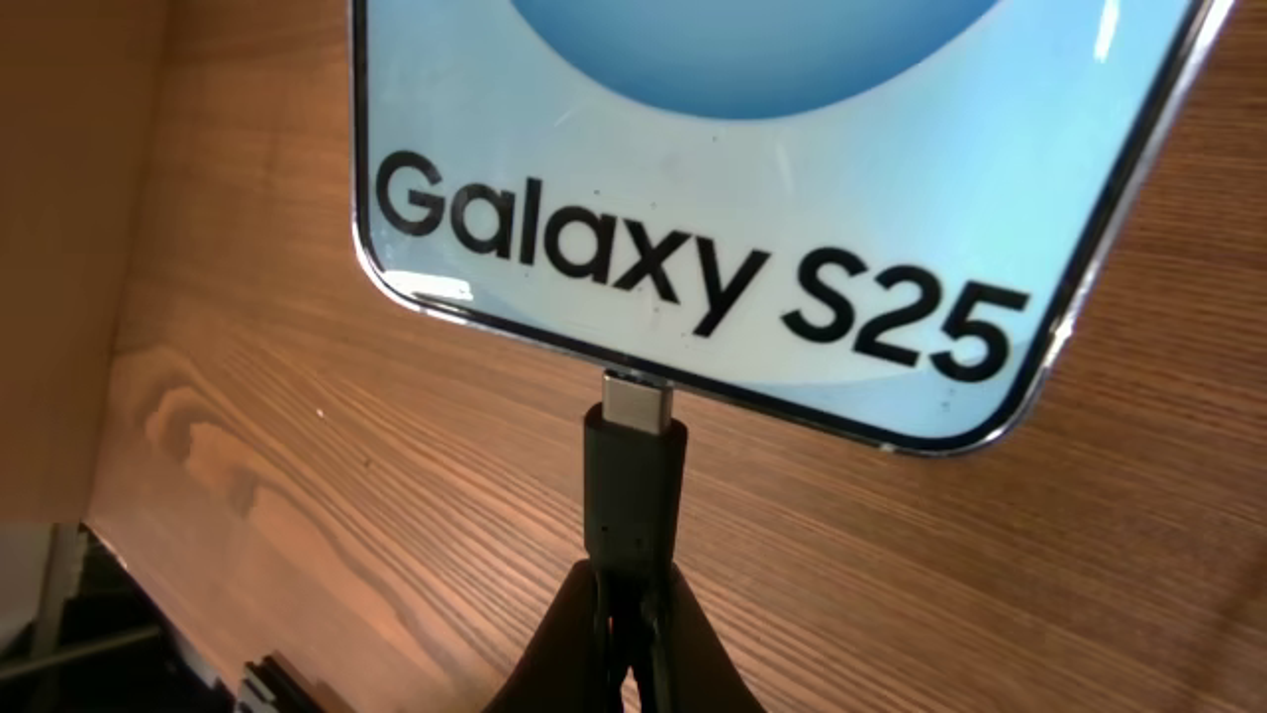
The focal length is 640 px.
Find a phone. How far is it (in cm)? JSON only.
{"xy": [773, 199], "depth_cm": 5.8}
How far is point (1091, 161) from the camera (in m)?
0.050
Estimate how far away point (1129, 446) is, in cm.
21.8
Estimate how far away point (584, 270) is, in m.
0.066
